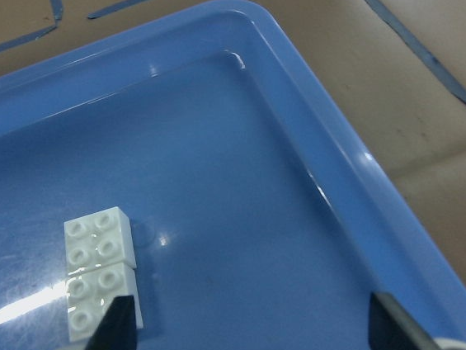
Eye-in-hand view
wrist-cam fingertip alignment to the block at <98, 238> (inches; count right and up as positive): [-3, +0]
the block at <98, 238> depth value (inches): 9
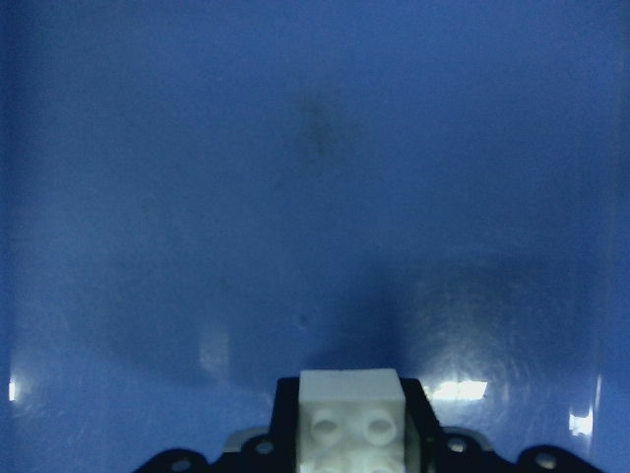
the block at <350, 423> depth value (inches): 5
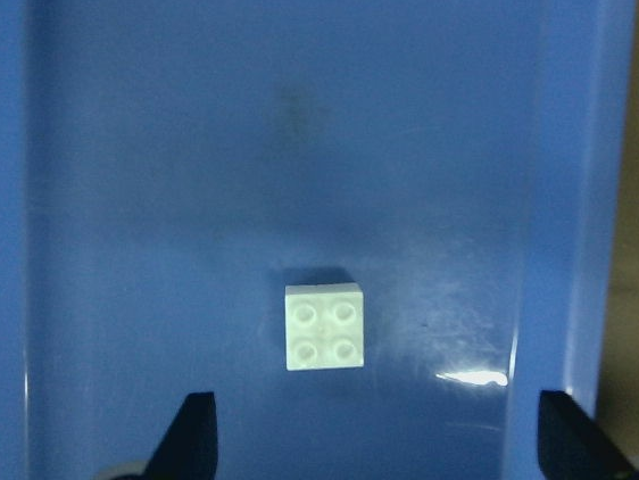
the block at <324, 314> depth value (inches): 9
